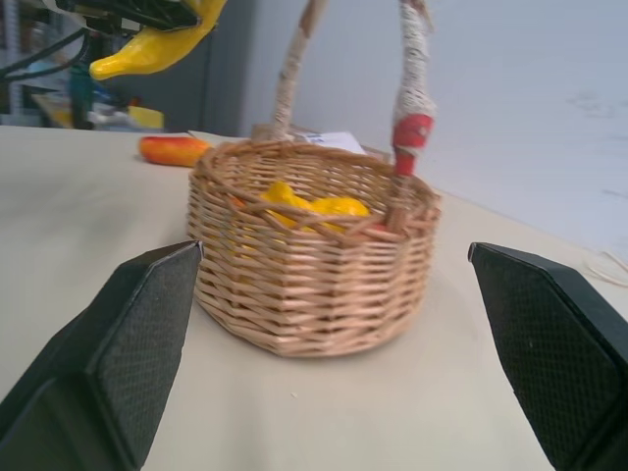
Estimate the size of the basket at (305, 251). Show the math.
Real span ≈ 17.2 cm
Opposite edges: (189, 228), (426, 275)
Span in pixels = √((426 - 189)² + (275 - 228)²) = 242 px
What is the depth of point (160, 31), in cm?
24.4
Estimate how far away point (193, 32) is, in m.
0.251
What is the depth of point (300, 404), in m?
0.226
